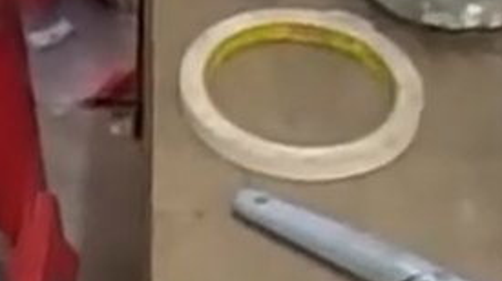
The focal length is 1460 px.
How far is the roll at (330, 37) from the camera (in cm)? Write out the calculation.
Edges: (179, 96), (423, 96)
Actual span ≈ 10.0 cm
Span in pixels = 423 - 179 = 244 px
Depth = focal length * actual span / span in pixels = 1460 * 10.0 / 244 = 59.8 cm
